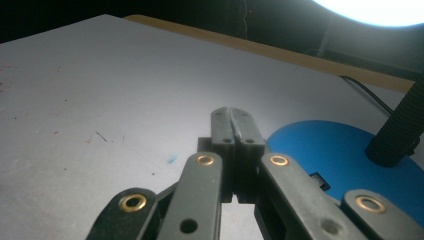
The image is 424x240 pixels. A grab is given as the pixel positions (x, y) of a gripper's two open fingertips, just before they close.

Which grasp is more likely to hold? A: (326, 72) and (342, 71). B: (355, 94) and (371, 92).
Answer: B

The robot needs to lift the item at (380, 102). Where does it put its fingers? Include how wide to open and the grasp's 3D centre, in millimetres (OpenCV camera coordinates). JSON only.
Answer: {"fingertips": [[349, 95], [379, 93]], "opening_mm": 45, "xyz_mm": [213, -36, 298]}

